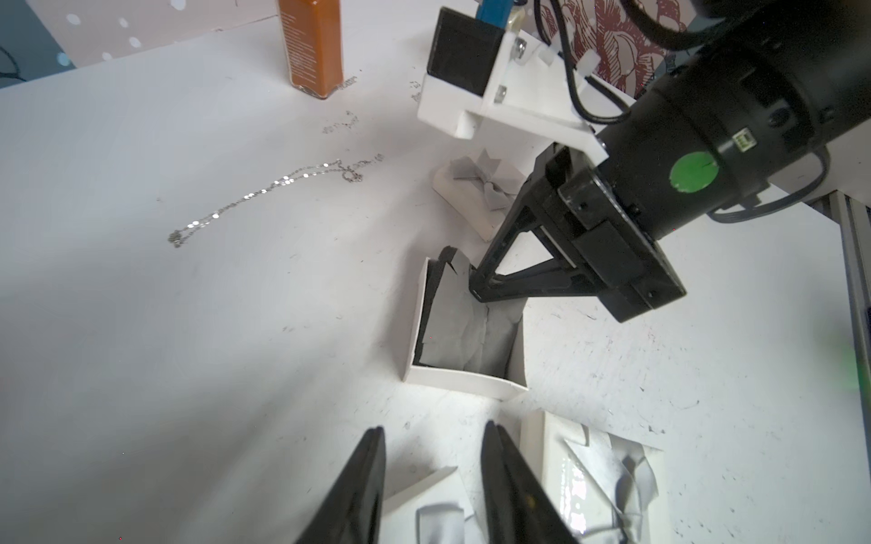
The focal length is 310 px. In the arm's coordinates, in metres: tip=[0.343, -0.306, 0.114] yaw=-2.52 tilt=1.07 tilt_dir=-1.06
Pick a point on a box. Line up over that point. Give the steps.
Box: at (457, 380)
Spot straight below the gripper: (400, 460)
Offset right in the image ≈ 0.031 m
Offset up in the image ≈ 0.039 m
Image right, in the arm's axes = (cos(yaw), sin(yaw)) = (cos(-2.52), sin(-2.52)) = (-0.813, -0.582)
Image up, in the arm's axes = (-sin(yaw), cos(yaw)) = (0.582, -0.813)
Move = offset right · image right + offset up · image up = 0.031 · (-0.813, -0.582) + 0.039 · (0.582, -0.813) = (-0.003, -0.050) m
New position = tip + move = (0.343, -0.306) + (-0.003, -0.050) = (0.340, -0.356) m
Length of the move = √((-0.003)² + (-0.050)²) = 0.050 m
Already lined up (within 0.02 m)? 0.050 ≥ 0.02, so no
